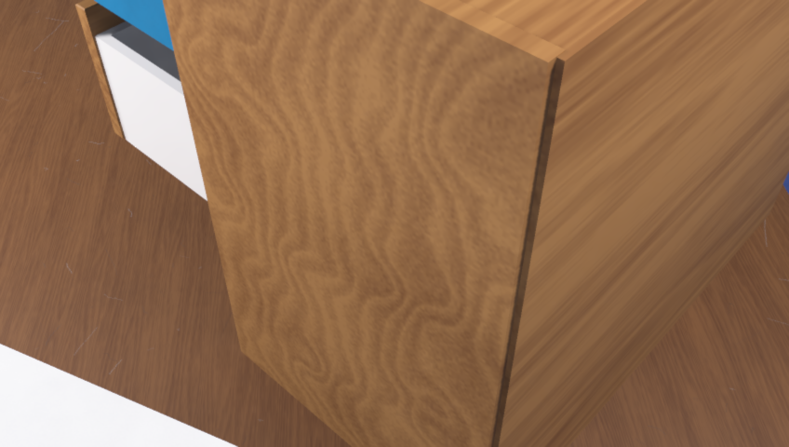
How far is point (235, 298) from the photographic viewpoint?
0.645 m

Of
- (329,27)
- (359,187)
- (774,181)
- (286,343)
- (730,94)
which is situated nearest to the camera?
(329,27)

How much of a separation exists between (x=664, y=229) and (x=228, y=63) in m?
0.286

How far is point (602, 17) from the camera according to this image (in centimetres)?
31.5

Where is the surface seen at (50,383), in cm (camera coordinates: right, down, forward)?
(-16.8, 7.8, 40.8)

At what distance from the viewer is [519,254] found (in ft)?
1.203

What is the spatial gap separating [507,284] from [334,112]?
0.386 ft

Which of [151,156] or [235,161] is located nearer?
[235,161]

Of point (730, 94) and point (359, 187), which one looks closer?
point (359, 187)

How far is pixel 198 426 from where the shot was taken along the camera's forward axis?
25.80 inches

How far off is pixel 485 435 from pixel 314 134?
19.7 cm

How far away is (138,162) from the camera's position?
0.873 meters

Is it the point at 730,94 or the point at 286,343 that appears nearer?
the point at 730,94

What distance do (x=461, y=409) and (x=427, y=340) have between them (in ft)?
0.162

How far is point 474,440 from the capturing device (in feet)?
1.613

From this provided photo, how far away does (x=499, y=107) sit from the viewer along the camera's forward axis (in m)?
0.324

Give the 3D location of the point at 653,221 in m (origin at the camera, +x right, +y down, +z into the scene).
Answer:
(0.154, -0.001, 0.497)

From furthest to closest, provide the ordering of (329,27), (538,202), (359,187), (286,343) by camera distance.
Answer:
(286,343) > (359,187) > (329,27) > (538,202)

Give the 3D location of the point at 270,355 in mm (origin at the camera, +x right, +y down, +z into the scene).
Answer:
(-98, 104, 660)

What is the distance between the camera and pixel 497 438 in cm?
48.2

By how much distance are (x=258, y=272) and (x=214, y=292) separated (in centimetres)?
18.0

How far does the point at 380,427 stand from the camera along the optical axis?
1.911ft

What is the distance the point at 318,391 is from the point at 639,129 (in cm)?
33.7
